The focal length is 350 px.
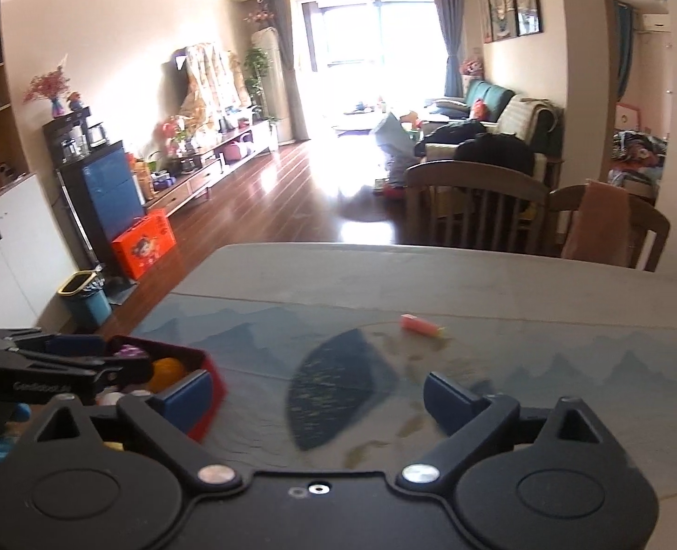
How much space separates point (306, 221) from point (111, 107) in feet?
5.953

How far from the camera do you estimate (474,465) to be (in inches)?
2.19

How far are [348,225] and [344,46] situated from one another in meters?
3.253

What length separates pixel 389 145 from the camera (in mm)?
2280

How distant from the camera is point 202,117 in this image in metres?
2.977

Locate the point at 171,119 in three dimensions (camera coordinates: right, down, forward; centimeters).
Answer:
(-150.5, -145.2, 269.7)

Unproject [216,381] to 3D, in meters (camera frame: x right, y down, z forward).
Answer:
(-0.135, 0.118, 0.358)

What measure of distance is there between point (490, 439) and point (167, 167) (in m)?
3.267

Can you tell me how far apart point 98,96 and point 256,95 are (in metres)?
2.345

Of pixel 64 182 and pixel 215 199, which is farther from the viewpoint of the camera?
pixel 215 199

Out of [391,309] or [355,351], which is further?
[391,309]

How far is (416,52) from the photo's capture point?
150.23 inches

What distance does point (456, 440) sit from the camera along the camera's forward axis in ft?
0.219

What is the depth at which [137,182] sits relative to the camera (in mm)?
2175

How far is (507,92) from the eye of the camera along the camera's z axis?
2.245m

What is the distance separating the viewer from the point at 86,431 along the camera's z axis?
0.185ft

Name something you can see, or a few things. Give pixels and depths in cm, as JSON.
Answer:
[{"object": "orange ball", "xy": [167, 372], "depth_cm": 33.7}]
